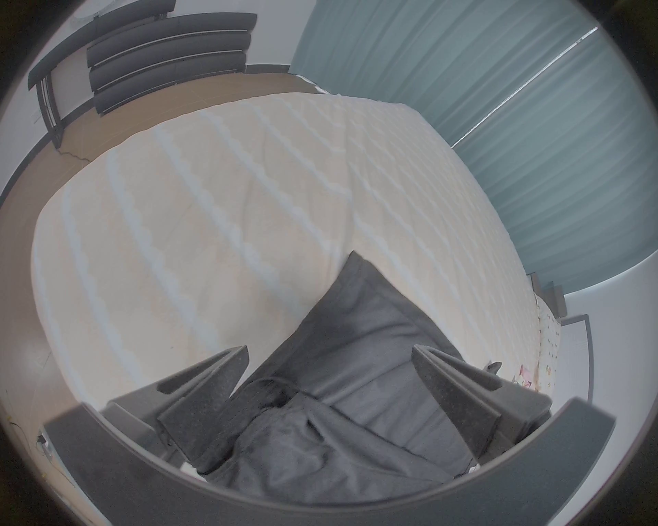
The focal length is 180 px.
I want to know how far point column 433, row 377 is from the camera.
67 millimeters
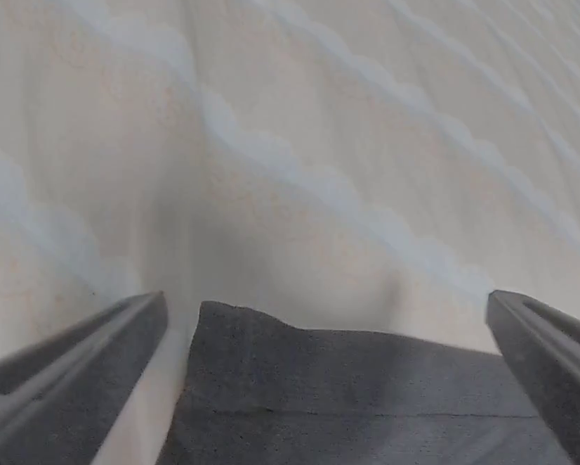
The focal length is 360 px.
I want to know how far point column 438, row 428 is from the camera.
126 millimeters
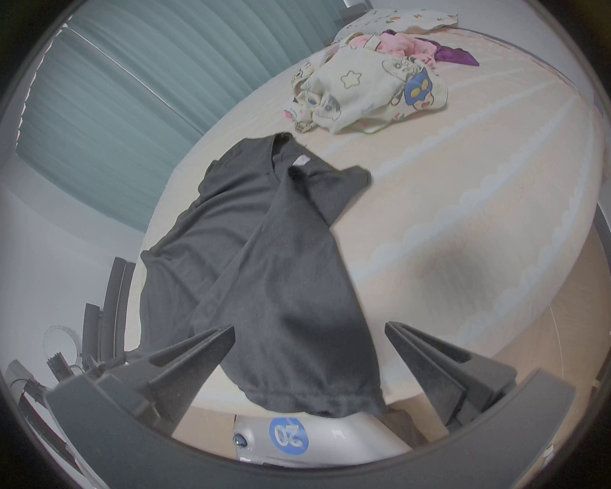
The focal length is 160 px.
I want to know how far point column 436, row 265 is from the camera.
96 millimeters
